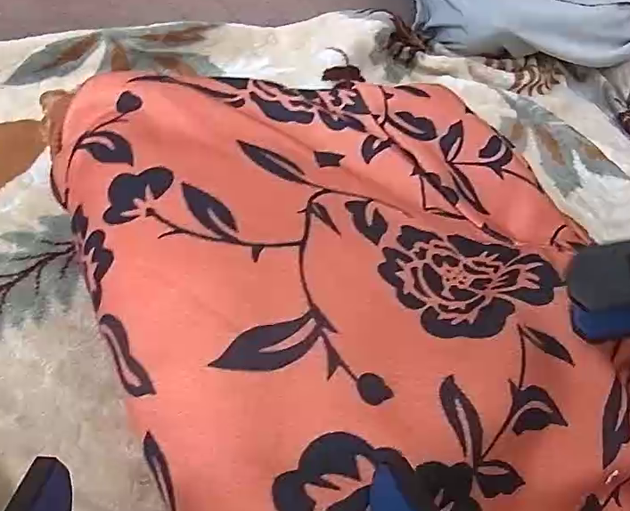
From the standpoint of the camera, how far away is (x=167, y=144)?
0.20 m

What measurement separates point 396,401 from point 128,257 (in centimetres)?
9.3

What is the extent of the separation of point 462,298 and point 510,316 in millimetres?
19

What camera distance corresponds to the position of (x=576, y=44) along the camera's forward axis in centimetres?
49.3

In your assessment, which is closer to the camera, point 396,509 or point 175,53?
point 396,509

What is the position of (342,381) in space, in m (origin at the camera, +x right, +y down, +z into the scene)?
(0.008, 0.034, 0.148)

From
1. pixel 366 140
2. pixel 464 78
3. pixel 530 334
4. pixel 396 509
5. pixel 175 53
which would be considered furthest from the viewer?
pixel 464 78

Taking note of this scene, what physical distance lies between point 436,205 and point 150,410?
0.16 meters

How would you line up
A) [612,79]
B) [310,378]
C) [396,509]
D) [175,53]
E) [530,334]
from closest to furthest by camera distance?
[396,509] < [310,378] < [530,334] < [175,53] < [612,79]

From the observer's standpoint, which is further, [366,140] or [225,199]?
[366,140]

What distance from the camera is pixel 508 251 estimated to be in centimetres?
21.8

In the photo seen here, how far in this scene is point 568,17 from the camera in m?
0.47

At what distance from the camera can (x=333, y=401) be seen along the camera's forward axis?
143 millimetres

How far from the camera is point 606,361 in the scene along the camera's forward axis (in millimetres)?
177

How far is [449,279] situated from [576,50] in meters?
0.44

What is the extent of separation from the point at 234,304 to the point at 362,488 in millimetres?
64

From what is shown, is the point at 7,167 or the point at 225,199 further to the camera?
the point at 7,167

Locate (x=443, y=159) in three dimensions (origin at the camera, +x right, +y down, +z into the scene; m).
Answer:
(0.063, -0.047, 0.258)

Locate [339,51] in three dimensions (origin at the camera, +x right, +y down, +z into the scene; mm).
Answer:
(22, -149, 381)

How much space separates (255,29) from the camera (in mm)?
422

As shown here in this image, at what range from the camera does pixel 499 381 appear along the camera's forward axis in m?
0.16

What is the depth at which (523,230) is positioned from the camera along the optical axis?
246mm
